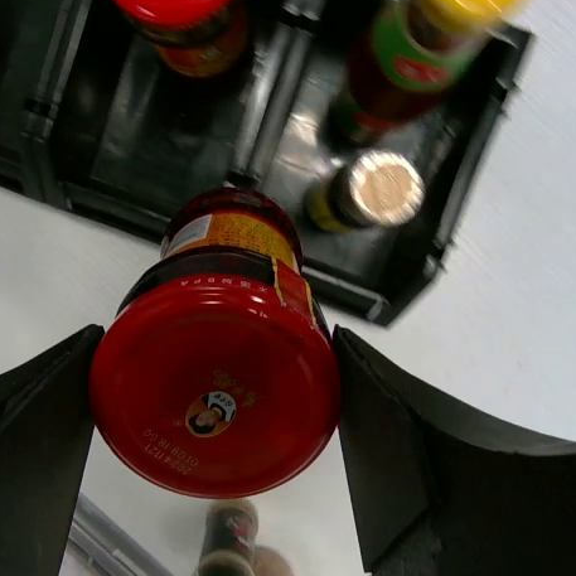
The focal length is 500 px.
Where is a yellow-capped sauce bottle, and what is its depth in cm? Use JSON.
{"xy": [420, 46], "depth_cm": 18.2}
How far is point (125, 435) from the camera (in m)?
0.127
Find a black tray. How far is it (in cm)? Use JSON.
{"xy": [369, 272], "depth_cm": 34.9}
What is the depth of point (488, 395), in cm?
35.4
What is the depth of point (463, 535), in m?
0.065
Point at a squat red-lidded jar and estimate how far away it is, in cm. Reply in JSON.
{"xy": [216, 383], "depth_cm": 12.1}
